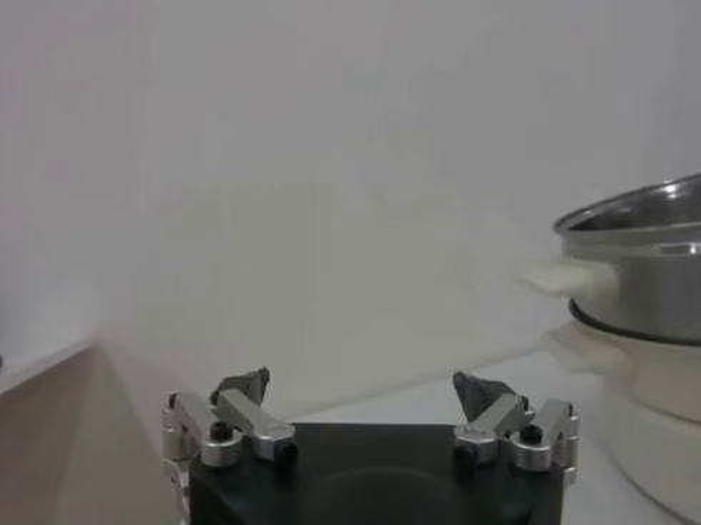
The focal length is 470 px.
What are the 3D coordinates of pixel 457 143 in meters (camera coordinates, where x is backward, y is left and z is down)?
(-0.657, -0.149, -0.166)

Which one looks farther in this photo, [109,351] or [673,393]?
[109,351]

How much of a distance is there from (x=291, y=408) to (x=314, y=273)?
21.5 cm

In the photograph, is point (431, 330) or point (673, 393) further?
point (431, 330)

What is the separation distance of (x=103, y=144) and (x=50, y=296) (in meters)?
0.250

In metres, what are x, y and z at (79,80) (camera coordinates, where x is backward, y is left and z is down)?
(-0.671, 0.393, -0.263)

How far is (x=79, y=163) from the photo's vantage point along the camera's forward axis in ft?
2.258

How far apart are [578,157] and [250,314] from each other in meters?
0.521

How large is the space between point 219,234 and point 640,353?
0.551 m

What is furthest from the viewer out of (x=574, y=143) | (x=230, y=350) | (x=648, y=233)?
(x=230, y=350)

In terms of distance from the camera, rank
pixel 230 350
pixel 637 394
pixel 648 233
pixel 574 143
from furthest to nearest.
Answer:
pixel 230 350 > pixel 574 143 > pixel 637 394 > pixel 648 233

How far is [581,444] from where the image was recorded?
0.463m

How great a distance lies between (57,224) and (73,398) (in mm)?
277

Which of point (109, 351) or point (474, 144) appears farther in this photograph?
point (109, 351)

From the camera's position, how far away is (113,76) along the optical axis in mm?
668

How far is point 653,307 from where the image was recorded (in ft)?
0.987

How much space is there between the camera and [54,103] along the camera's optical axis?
2.224 feet

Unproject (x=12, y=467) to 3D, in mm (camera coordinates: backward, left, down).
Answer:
(-751, 553, 334)

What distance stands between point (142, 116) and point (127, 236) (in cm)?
17.7

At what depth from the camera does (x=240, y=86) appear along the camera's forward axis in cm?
66.1

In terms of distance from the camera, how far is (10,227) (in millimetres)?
707

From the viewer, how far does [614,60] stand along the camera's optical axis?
631 millimetres

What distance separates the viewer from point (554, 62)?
635 mm
